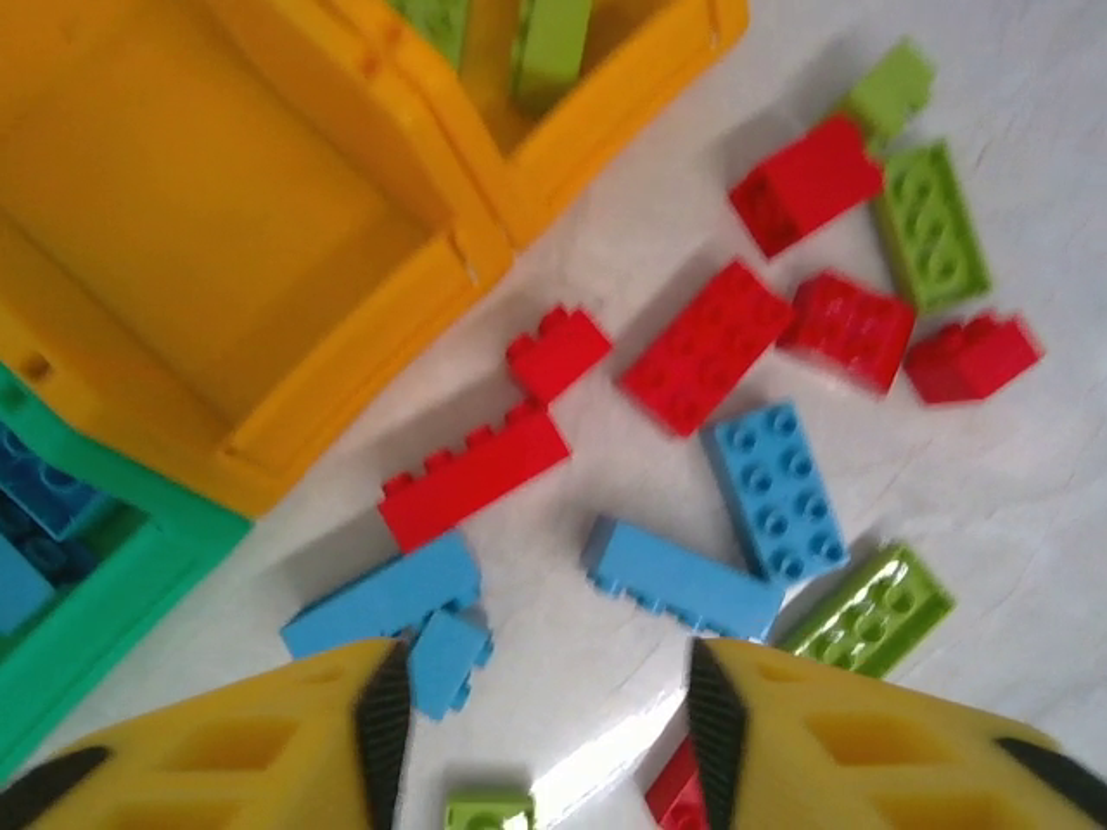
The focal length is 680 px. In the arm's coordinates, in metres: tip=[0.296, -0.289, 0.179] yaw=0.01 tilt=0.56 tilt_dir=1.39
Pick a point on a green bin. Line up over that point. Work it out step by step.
Green bin: pixel (95, 597)
Spot straight below the gripper: (495, 555)
Error right in the picture ≈ -0.117 m
Error up in the picture ≈ -0.006 m
Picture right, in the arm's axes = (cos(yaw), sin(yaw)) = (cos(0.01), sin(0.01)) = (1.000, 0.010)
Picture up, in the arm's axes = (-sin(yaw), cos(yaw)) = (-0.010, 1.000)
Move = error right × picture right + error up × picture up = -0.117 × (1.000, 0.010) + (-0.006) × (-0.010, 1.000) = (-0.117, -0.007) m
Target = tip + move = (0.296, -0.289) + (-0.117, -0.007) = (0.179, -0.296) m
Length of the move = √((-0.117)² + (-0.007)²) = 0.117 m
Lined up before moving (within 0.02 m)? 0.117 ≥ 0.02, so no
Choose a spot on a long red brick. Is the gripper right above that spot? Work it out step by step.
Long red brick: pixel (473, 479)
Spot straight below the gripper: (495, 555)
Error right in the picture ≈ -0.009 m
Error up in the picture ≈ 0.027 m
Picture right, in the arm's axes = (cos(yaw), sin(yaw)) = (cos(0.01), sin(0.01)) = (1.000, 0.010)
Picture up, in the arm's axes = (-sin(yaw), cos(yaw)) = (-0.010, 1.000)
Move = error right × picture right + error up × picture up = -0.009 × (1.000, 0.010) + 0.027 × (-0.010, 1.000) = (-0.009, 0.027) m
Target = tip + move = (0.296, -0.289) + (-0.009, 0.027) = (0.287, -0.262) m
Length of the move = √((-0.009)² + 0.027²) = 0.028 m
Lined up (within 0.02 m)? 0.028 ≥ 0.02, so no
